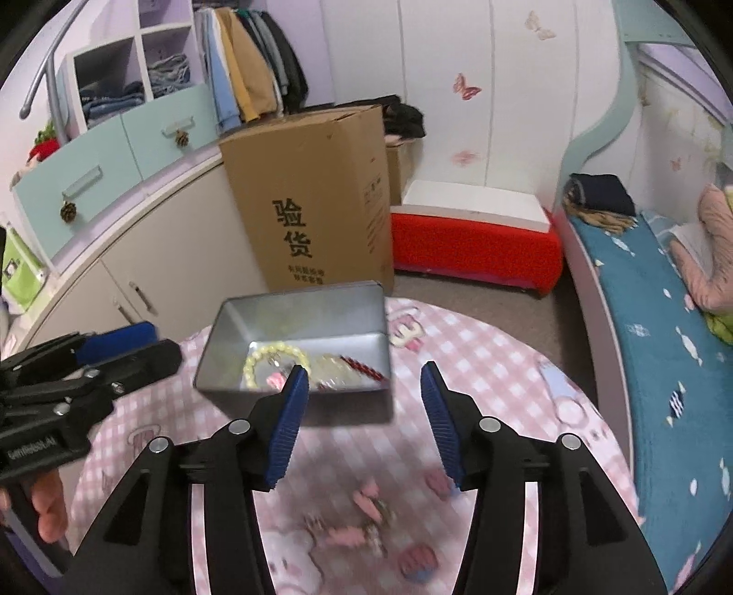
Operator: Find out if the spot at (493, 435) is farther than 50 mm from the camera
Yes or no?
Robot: yes
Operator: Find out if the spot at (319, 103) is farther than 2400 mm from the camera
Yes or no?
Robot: no
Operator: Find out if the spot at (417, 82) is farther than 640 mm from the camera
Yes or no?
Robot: yes
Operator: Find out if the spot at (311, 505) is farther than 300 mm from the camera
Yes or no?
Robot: no
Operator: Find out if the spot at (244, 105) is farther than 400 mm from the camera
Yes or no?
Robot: yes
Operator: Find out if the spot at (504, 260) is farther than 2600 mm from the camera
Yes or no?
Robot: no
